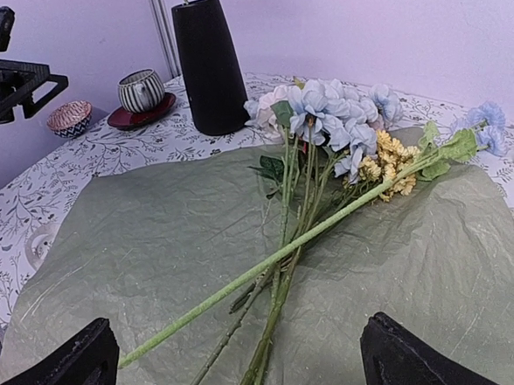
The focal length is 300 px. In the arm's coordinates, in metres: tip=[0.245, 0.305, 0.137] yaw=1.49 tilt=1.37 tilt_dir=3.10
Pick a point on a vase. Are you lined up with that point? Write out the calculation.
Vase: pixel (211, 74)
Spot straight below the gripper: below the image
Offset right in the image ~ -0.037 m
Offset up in the image ~ 0.383 m
Image right, in the arm's axes = (cos(yaw), sin(yaw)) = (cos(1.49), sin(1.49)) = (0.081, 0.997)
Image up, in the arm's axes = (-sin(yaw), cos(yaw)) = (-0.997, 0.081)
Move = offset right * image right + offset up * image up = -0.037 * (0.081, 0.997) + 0.383 * (-0.997, 0.081) = (-0.385, -0.006) m
Target = tip + move = (0.245, 0.305) + (-0.385, -0.006) = (-0.140, 0.299) m
Length of the move = sqrt((-0.385)**2 + (-0.006)**2) = 0.385 m
Lined up (within 0.02 m)? 0.385 >= 0.02, so no
